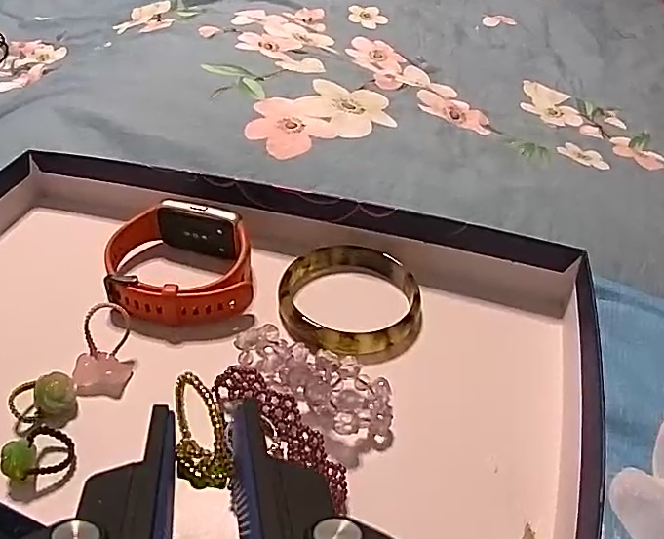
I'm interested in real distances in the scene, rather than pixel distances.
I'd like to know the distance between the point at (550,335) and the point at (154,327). 17.4 centimetres.
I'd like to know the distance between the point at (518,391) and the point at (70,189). 25.0 centimetres.
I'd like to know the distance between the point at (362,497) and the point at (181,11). 75.6 centimetres.
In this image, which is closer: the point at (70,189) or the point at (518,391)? The point at (518,391).
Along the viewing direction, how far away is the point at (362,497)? 19.1 centimetres.
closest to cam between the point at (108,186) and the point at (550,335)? The point at (550,335).
